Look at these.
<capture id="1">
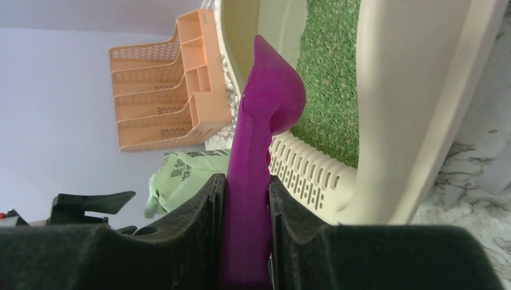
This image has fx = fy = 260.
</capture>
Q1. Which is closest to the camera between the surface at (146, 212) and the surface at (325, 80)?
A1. the surface at (325, 80)

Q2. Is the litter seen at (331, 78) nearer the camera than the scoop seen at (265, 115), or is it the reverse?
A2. the scoop

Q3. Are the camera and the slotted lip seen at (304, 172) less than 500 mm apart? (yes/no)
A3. yes

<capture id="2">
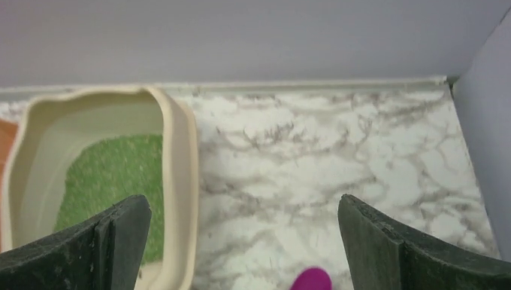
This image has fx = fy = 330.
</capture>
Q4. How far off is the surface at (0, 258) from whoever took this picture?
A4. 75 mm

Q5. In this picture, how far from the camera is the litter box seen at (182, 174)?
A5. 475 mm

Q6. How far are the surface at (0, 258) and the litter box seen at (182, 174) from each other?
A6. 403 mm

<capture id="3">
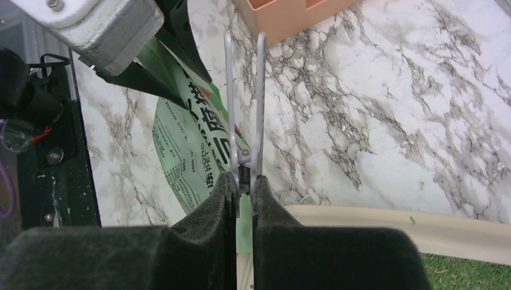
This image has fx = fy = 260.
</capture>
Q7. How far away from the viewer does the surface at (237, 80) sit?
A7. 436 mm

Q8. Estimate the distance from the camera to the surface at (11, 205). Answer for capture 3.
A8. 431 mm

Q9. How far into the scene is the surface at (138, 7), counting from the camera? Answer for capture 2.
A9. 540 mm

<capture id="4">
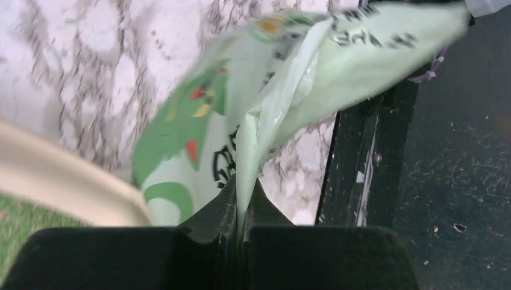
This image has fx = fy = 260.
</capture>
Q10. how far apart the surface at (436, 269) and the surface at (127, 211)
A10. 469 mm

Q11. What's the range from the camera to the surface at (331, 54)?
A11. 117 mm

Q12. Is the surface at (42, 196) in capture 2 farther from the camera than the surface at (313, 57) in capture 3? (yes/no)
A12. yes

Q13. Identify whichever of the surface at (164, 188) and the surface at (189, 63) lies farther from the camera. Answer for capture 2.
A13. the surface at (189, 63)

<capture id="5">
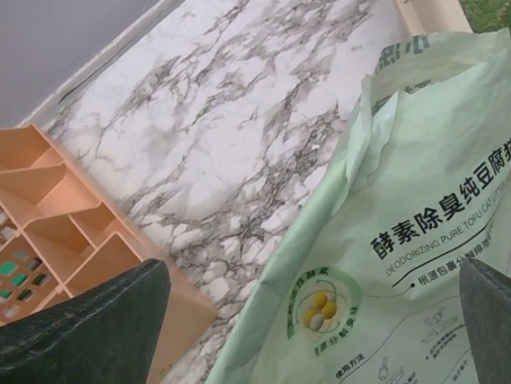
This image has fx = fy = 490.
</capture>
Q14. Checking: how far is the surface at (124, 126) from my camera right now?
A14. 617 mm

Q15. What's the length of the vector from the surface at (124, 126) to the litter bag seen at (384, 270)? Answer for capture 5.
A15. 453 mm

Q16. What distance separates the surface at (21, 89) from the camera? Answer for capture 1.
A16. 779 mm

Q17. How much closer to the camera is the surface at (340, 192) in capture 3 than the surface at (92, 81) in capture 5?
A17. 308 mm

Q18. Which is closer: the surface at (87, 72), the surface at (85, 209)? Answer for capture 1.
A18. the surface at (85, 209)

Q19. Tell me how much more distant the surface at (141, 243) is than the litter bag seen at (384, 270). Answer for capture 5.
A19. 239 mm

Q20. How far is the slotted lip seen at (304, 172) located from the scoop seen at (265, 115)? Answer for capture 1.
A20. 158 mm

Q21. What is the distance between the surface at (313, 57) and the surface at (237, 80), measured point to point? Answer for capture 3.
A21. 131 mm

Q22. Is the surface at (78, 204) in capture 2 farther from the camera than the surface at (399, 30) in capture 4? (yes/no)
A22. yes

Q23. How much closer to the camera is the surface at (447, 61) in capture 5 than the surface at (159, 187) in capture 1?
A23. 115 mm

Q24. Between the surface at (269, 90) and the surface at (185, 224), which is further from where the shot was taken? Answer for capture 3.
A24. the surface at (269, 90)

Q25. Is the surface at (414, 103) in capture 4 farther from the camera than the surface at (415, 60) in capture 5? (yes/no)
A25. yes

